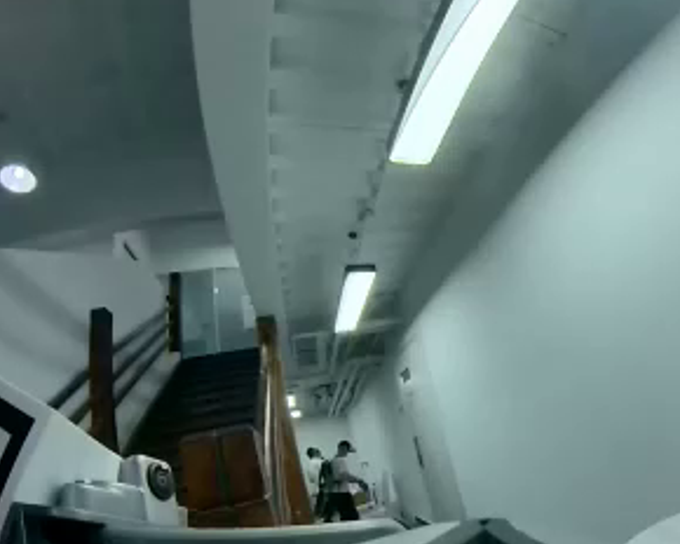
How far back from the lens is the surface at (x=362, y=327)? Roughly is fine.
348 centimetres
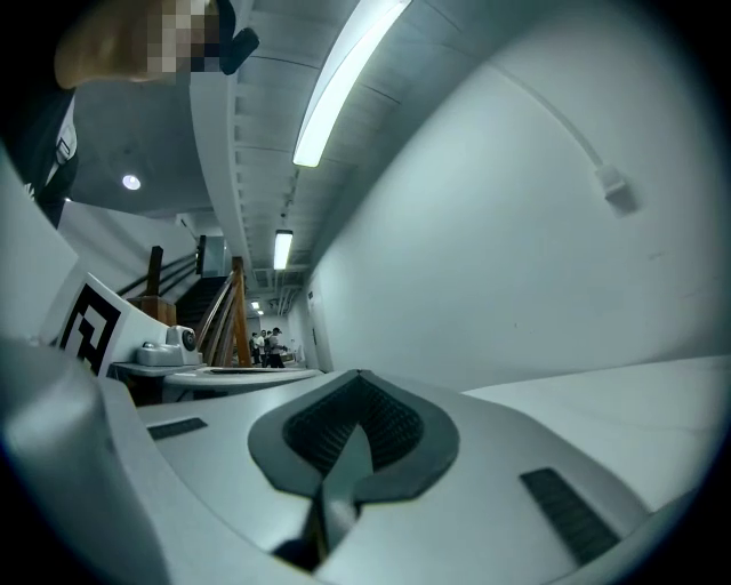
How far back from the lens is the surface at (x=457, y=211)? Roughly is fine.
75 centimetres
